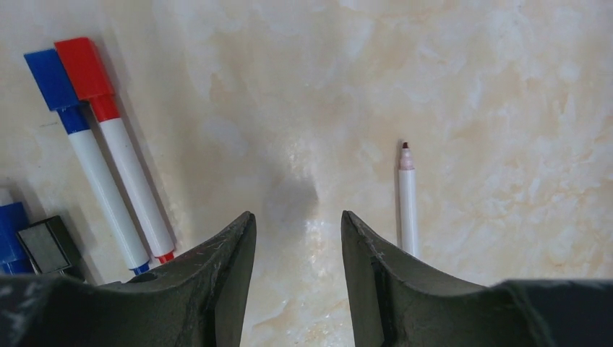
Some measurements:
### gripper to the red cap at (79, 57): go left or go right?
A) right
B) left
B

### Find: distance between gripper tips and the blue cap at (43, 61).
A) 123 mm
B) 230 mm
A

### Distance the end effector must still advance to draw even with the red cap at (79, 57)?
A) 37 mm
B) 61 mm
A

